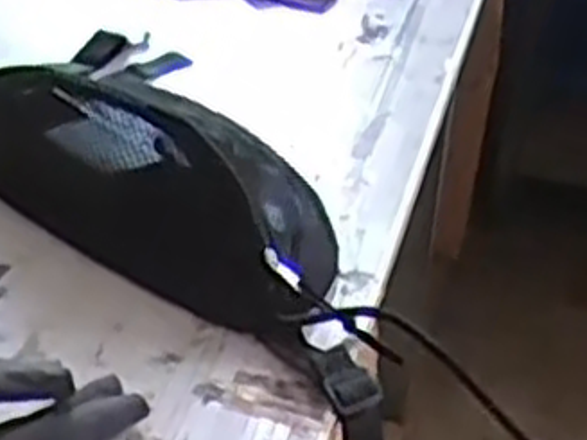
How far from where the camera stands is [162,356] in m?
0.638

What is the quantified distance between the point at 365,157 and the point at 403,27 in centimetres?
25.0

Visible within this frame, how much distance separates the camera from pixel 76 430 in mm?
564

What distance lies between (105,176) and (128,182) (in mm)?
17

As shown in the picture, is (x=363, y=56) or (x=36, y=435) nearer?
(x=36, y=435)

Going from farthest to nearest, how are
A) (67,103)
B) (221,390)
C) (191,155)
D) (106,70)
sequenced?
(106,70)
(67,103)
(191,155)
(221,390)

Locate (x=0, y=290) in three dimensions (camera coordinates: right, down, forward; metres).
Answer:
(-0.166, 0.040, 0.679)

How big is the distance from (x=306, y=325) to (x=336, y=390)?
3.8 centimetres

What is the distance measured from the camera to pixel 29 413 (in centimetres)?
57.5

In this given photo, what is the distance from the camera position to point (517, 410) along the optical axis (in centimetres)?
188.4

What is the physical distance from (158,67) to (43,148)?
200mm

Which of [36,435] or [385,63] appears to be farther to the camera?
[385,63]

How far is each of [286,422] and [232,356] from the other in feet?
0.174

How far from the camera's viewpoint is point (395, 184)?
82.6cm

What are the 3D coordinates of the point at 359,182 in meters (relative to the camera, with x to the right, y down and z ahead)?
(0.044, -0.026, 0.831)

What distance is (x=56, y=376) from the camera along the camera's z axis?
1.853ft

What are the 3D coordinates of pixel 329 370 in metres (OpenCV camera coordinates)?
(0.018, 0.078, 0.635)

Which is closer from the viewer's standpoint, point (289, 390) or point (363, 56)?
point (289, 390)

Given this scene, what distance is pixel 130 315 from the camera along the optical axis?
0.658 meters

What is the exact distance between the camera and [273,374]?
632mm

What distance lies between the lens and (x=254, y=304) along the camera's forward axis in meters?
0.676

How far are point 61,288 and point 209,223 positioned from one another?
93 millimetres

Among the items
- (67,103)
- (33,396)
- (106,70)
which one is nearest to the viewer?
(33,396)
